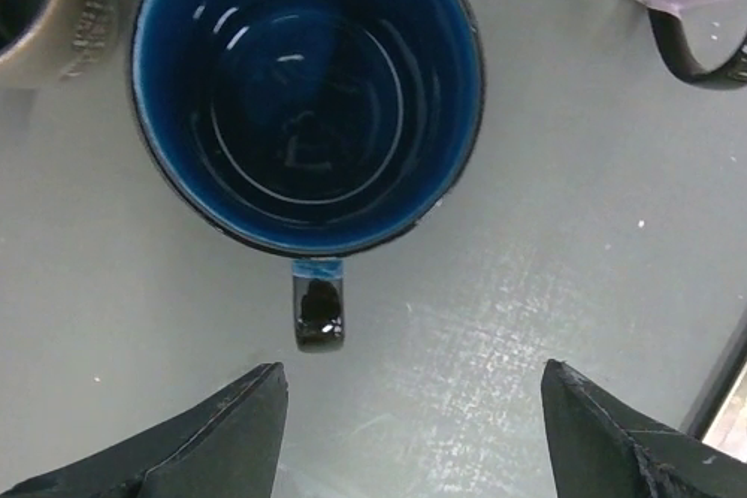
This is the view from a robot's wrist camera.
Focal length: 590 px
Is the handle at (x=318, y=278) found on the right side of the jaws from the camera's view? Return JSON.
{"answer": false}
Along the gripper's pointing direction, how far is the fingertip plane from the mug at (x=308, y=78) (centimeters)? Return JSON.
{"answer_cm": 12.7}
How far is the mug at (x=308, y=78) laterally from where the fingertips are (centimeters)? Return JSON. Positive means right.
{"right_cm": -4.0}
Determine if the end effector, advanced 1 cm along its pointing direction, would still be short of the handle at (x=318, y=278). Return JSON.
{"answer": true}
